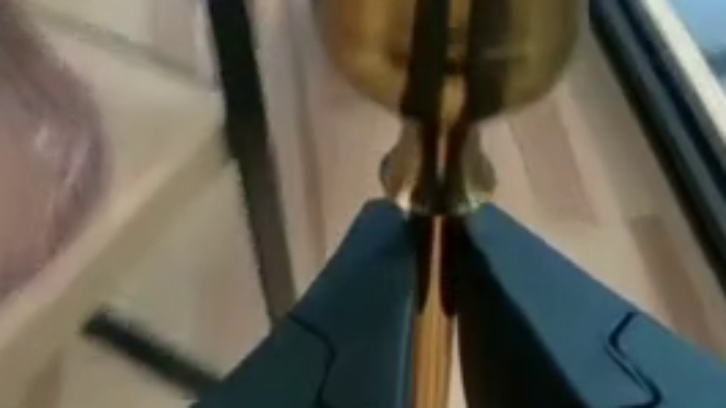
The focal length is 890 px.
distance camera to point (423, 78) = 9.0cm
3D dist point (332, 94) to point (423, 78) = 29.1cm
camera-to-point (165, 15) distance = 41.6cm
